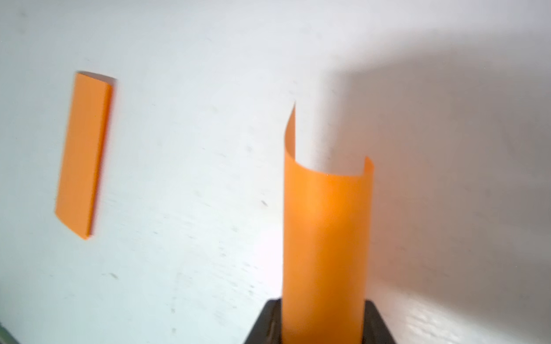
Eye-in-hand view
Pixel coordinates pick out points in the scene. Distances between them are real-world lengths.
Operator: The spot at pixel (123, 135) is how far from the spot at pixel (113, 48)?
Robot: 6.4 centimetres.
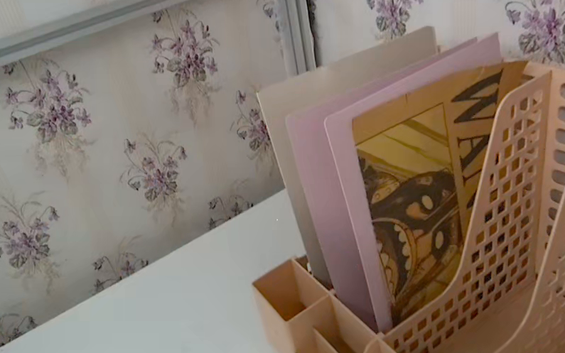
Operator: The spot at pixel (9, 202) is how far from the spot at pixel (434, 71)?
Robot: 63.5 centimetres.
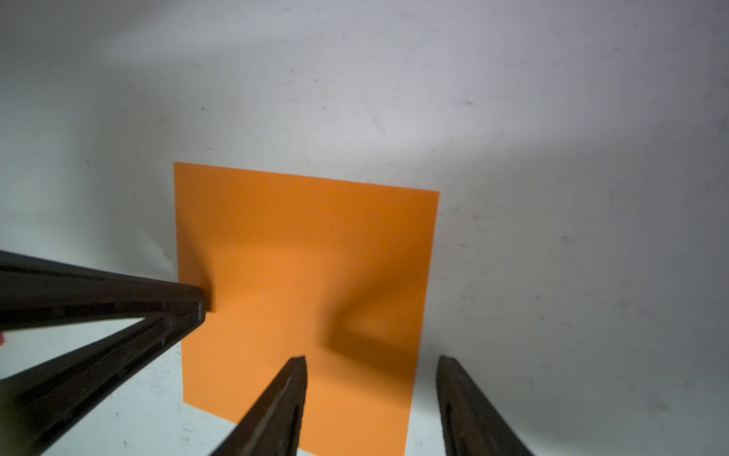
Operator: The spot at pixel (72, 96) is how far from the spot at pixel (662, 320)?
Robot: 25.4 centimetres.
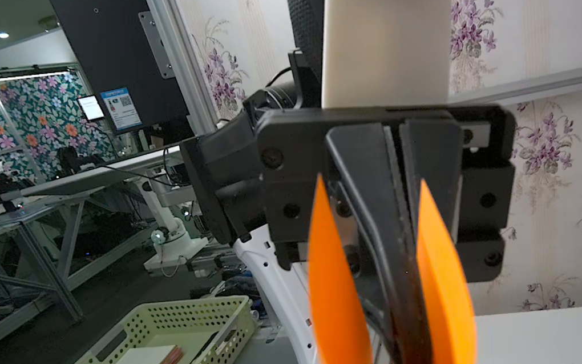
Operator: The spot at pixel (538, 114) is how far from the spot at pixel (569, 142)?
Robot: 7.3 centimetres.
